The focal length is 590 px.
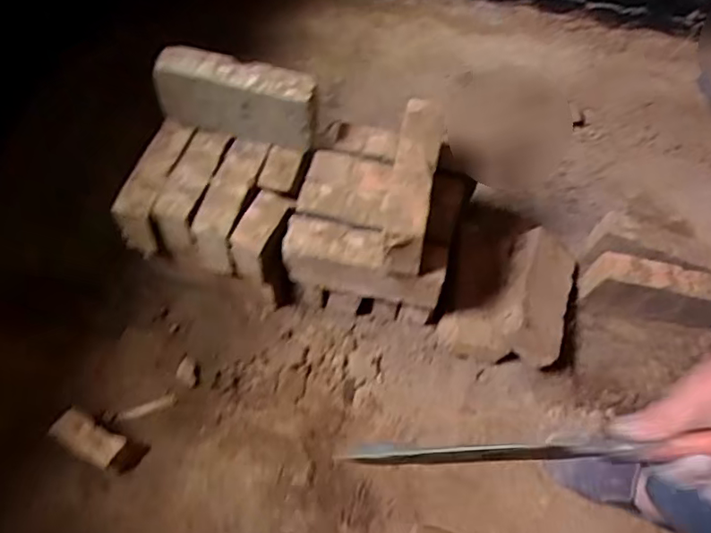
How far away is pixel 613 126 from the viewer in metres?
1.47

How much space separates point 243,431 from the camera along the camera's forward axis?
93.4 cm

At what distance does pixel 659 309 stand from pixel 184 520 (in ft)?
2.93

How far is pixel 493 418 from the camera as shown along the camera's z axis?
1.02 meters

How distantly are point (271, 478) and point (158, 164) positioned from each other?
51.6 centimetres

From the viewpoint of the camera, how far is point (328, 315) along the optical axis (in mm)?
1067

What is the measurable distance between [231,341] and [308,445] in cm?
23.8

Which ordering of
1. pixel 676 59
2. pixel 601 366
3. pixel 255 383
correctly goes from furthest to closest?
pixel 676 59 → pixel 601 366 → pixel 255 383

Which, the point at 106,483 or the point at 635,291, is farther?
the point at 635,291

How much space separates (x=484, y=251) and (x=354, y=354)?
1.080 feet

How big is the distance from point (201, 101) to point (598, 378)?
0.82m

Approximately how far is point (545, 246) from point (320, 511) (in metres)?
0.60

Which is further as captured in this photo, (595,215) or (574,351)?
(595,215)

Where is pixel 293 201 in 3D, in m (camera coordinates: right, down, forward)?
(-0.098, -0.103, 0.926)

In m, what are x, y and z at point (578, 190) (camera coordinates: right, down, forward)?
(0.501, -0.171, 1.320)

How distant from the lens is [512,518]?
0.94m

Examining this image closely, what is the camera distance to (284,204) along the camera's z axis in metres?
0.90

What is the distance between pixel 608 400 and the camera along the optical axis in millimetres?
1012

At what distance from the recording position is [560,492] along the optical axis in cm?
95.2

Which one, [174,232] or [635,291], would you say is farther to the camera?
[635,291]

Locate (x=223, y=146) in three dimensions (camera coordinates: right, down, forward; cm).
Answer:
(-21.5, -19.6, 95.4)

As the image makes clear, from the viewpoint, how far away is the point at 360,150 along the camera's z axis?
97.7cm

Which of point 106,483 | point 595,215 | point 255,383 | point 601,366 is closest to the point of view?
point 106,483
